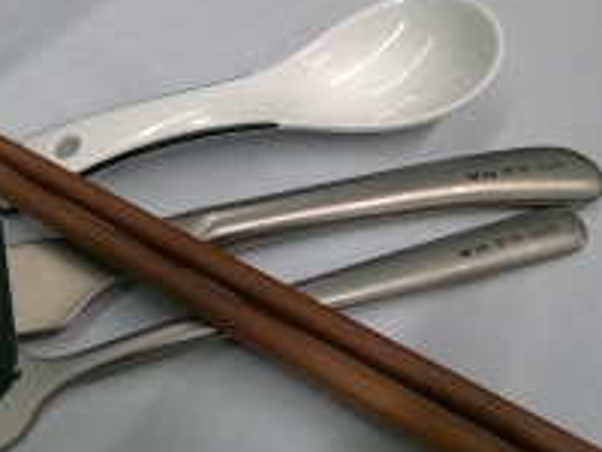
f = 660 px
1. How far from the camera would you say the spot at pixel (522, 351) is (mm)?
Roughly 149 mm
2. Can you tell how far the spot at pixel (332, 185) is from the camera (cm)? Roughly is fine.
Roughly 16 cm
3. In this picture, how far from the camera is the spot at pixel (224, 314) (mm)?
Roughly 128 mm
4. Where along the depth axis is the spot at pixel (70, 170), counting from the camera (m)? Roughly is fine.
Roughly 0.14 m
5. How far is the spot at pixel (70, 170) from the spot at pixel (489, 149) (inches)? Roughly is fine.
Roughly 4 in
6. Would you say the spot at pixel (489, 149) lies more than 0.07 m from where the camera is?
Yes
